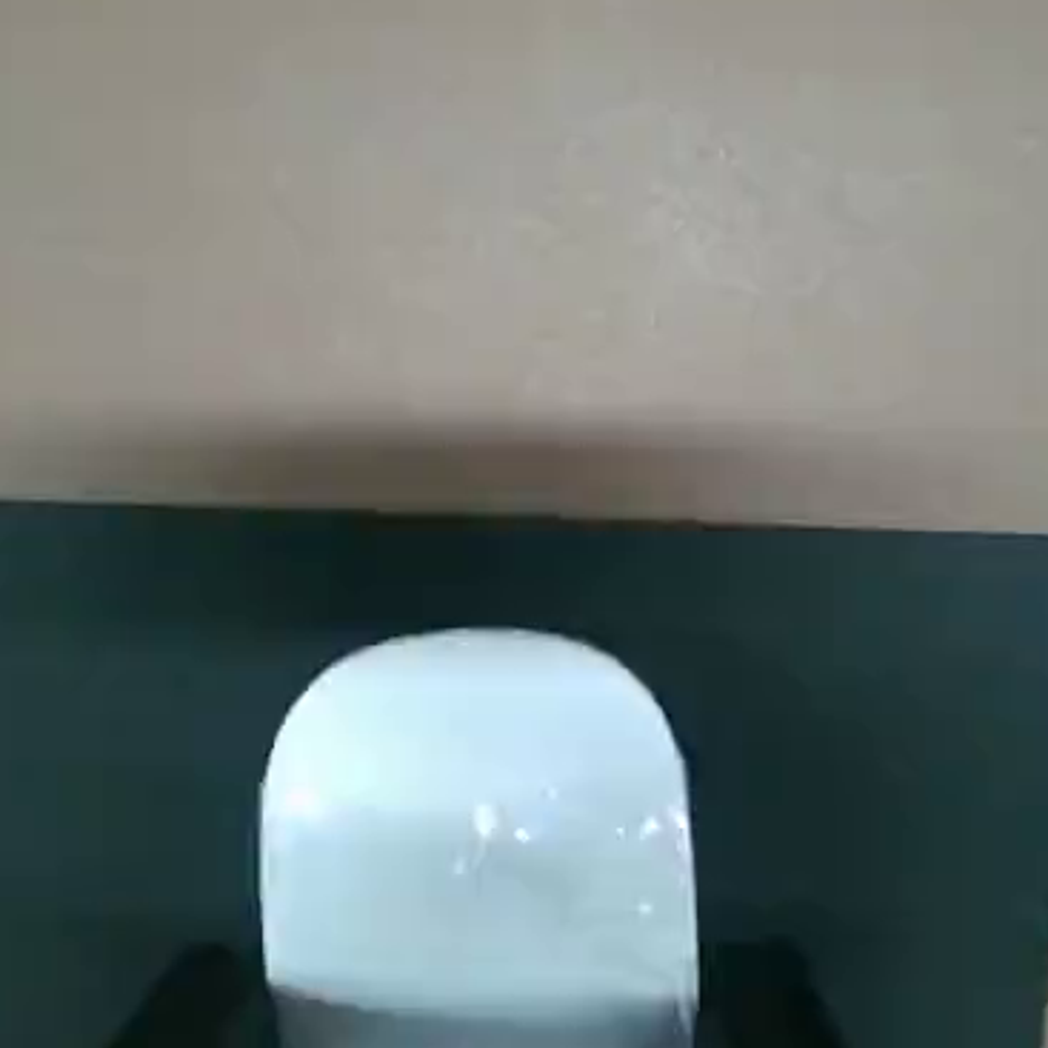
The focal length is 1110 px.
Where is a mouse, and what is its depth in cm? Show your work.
Location: (478, 826)
Opposite edges: (266, 968), (698, 968)
Apparent span = 698 - 266 = 432 px
Real span ≈ 5.3 cm
Depth = focal length * real span / apparent span = 1110 * 5.3 / 432 = 13.6 cm
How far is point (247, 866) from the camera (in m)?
0.181
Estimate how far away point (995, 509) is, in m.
0.171
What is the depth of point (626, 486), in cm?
17.0
